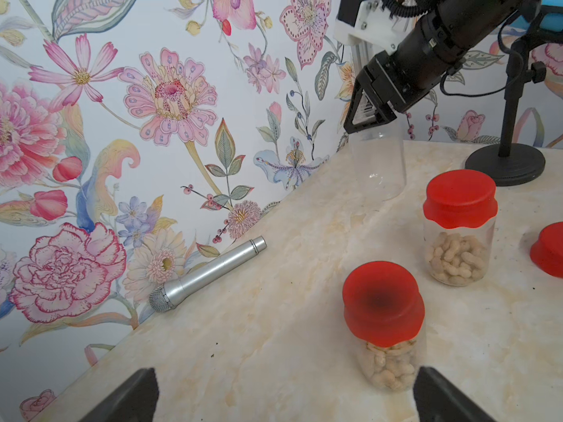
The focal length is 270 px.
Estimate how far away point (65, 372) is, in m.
0.446
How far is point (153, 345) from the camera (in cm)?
45.4
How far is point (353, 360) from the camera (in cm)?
33.0
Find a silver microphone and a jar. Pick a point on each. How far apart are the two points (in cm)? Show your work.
Silver microphone: at (169, 295), depth ≈ 48.3 cm
Jar: at (461, 204), depth ≈ 27.5 cm
Offset across the image ≈ 41.3 cm
Depth offset = 48.3 - 27.5 = 20.8 cm
Distance = sqrt(offset across the image^2 + depth offset^2) = sqrt(41.3^2 + 20.8^2) = 46.2 cm
